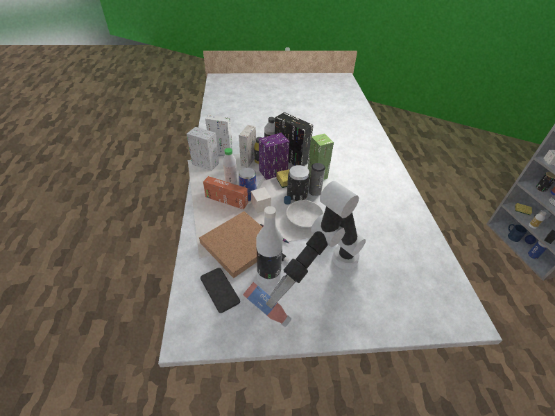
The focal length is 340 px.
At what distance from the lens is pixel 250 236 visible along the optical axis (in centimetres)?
116.2

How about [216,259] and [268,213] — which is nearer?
[268,213]

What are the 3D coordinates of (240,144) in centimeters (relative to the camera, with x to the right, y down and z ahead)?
(-15.6, -26.7, 141.1)

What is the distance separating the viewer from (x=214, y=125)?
1.445 m

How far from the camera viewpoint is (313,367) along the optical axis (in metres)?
1.787

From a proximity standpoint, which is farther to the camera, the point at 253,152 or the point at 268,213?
the point at 253,152

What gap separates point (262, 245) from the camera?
93.0 cm

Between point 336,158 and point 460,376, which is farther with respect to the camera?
point 460,376

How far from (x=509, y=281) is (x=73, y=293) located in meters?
2.787

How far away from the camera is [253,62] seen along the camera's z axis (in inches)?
84.78

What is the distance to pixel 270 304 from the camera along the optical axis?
34.29 inches

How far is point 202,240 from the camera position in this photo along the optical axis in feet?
3.744

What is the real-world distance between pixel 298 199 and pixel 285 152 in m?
0.206

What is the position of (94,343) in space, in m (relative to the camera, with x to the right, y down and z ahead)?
(-1.009, 0.746, 1.848)

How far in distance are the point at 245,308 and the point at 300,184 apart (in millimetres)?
505

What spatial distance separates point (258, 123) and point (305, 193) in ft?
2.029

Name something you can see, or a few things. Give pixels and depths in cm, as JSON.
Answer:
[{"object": "phone", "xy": [220, 290], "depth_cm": 103.5}, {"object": "bowl", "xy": [304, 213], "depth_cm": 128.6}, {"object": "bottle", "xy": [269, 250], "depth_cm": 93.4}]

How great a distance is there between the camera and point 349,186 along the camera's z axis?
1.416 m
